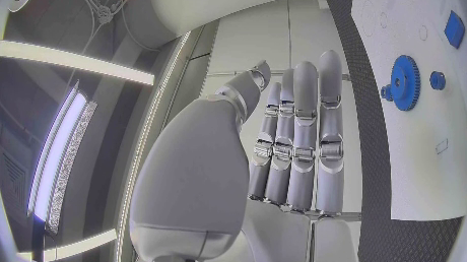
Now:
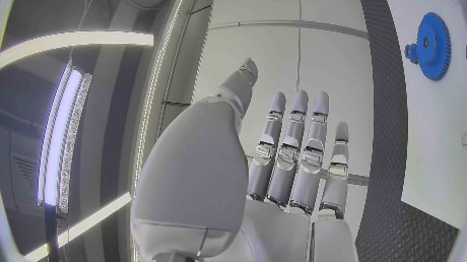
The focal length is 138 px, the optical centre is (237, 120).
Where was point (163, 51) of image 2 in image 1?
[162, 91]
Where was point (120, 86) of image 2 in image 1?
[116, 119]
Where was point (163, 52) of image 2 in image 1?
[162, 92]
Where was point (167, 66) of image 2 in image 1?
[163, 107]
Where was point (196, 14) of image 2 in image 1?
[195, 60]
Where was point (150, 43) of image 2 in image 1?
[150, 82]
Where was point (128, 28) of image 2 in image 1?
[129, 65]
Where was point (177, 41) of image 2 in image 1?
[175, 84]
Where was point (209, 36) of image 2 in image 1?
[207, 82]
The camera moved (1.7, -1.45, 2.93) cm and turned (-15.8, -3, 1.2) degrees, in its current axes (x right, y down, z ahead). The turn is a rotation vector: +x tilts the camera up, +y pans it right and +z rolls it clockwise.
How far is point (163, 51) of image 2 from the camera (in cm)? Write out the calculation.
Same point in image 1: (162, 91)
Lens distortion: too large to triangulate
Depth by eye ~ 163.2 cm
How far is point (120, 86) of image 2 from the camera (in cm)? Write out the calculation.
Same point in image 1: (116, 119)
Lens distortion: too large to triangulate
Depth by eye ~ 131.7 cm
